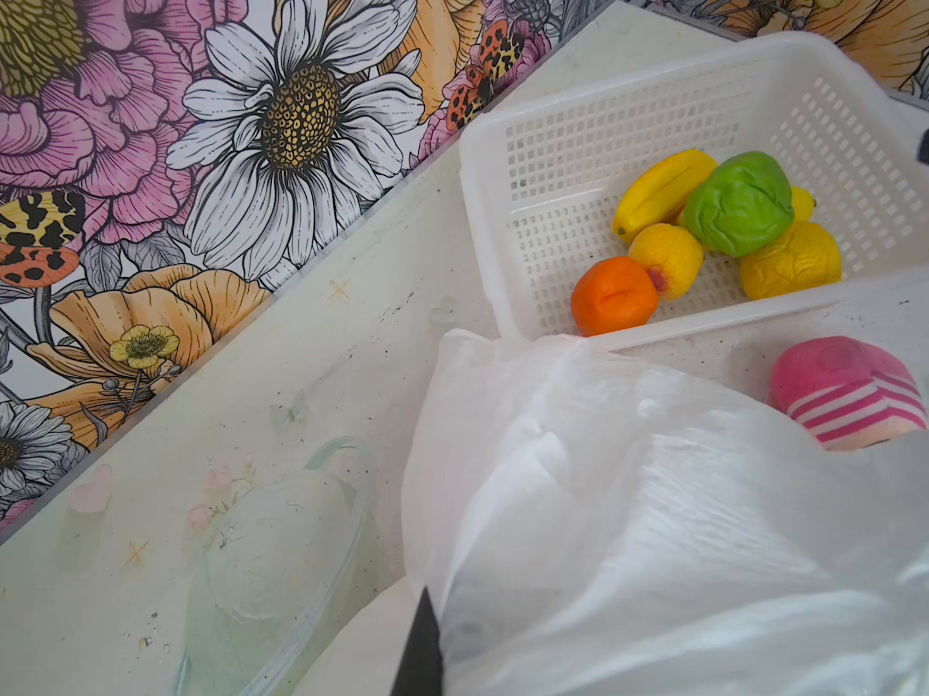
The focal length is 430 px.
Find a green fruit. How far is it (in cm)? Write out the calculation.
Position in the image: (740, 209)
Edge pixels: (712, 173), (774, 240)
Size in pixels = √((774 - 712)² + (240 - 173)²) = 91 px
Real size ≈ 7.2 cm
Distance from the camera = focal length · real size / size in pixels = 430 · 7.2 / 91 = 34.0 cm
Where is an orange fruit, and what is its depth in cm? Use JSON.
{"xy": [613, 294], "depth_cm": 37.0}
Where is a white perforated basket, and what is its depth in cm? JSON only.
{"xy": [778, 96], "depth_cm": 43.0}
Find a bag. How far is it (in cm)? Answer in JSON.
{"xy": [701, 587], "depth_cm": 7.2}
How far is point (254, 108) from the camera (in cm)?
41.3
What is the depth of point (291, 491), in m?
0.43
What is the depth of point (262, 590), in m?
0.40
